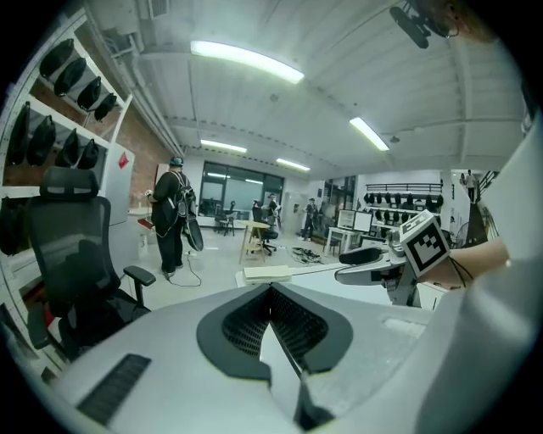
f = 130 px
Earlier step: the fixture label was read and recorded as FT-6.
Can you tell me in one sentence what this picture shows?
It is a wide fisheye view of a bright workshop or lab, with a gripper's dark ridged fingers in the foreground and several people in the background.
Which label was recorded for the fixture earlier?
FT-6
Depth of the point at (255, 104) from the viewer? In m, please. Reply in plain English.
Its depth is about 1.89m.
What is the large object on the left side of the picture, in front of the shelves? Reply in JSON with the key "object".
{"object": "black office chair"}
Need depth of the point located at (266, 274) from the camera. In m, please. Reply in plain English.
Close to 0.41m.
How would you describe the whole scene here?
This is a large indoor workspace with a white ceiling, long bright lights and a pale floor. Shelves and racks hold rows of dark items, and there are desks with monitors toward the back. A few people stand around the room, while a gripper and a block with a black-and-white marker pattern are in the foreground.
